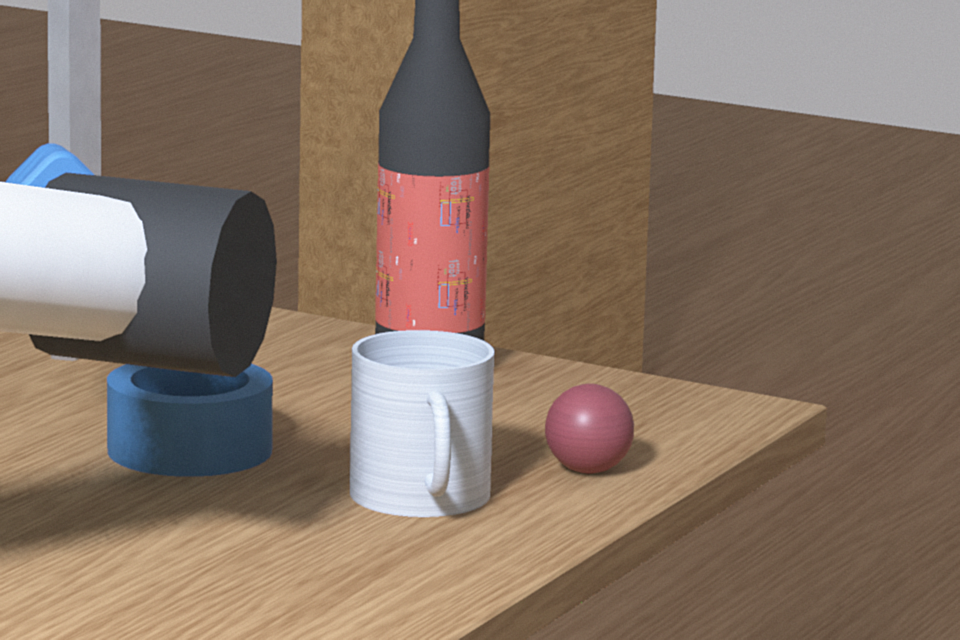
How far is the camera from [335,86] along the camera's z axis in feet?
13.72

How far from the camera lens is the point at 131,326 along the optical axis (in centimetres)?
182.3

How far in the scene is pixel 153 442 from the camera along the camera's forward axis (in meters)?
2.08

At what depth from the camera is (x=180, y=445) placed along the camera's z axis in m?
2.08

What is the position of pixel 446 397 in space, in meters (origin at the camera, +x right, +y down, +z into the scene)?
(-0.020, 0.047, 2.001)

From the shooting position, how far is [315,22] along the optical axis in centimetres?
417.6

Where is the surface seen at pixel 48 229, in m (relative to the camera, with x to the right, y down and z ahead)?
(-0.230, -0.048, 1.767)

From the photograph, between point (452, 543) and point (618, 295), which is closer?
point (452, 543)

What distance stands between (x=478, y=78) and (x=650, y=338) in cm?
100.4

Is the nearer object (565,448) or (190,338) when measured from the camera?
(190,338)

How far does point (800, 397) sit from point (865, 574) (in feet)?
2.46

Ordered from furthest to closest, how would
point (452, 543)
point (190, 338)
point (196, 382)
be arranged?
1. point (196, 382)
2. point (452, 543)
3. point (190, 338)

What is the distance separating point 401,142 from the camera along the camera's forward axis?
7.325ft

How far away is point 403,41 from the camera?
13.517 feet

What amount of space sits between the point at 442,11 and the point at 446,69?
39 mm

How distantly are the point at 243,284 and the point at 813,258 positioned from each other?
151.37 inches

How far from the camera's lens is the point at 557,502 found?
205.1cm
